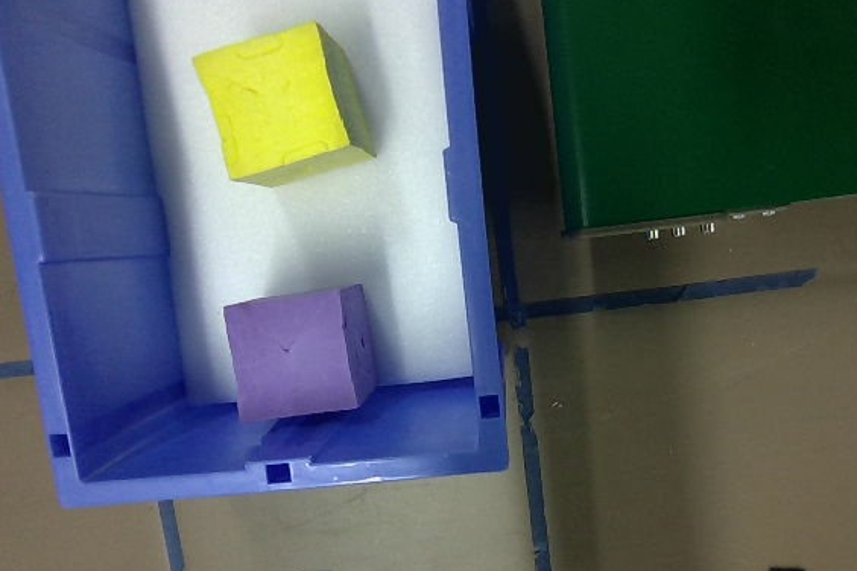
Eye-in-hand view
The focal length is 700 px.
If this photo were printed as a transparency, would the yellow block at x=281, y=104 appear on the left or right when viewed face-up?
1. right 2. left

2

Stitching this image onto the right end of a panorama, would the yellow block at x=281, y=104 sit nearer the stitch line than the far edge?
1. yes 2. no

1

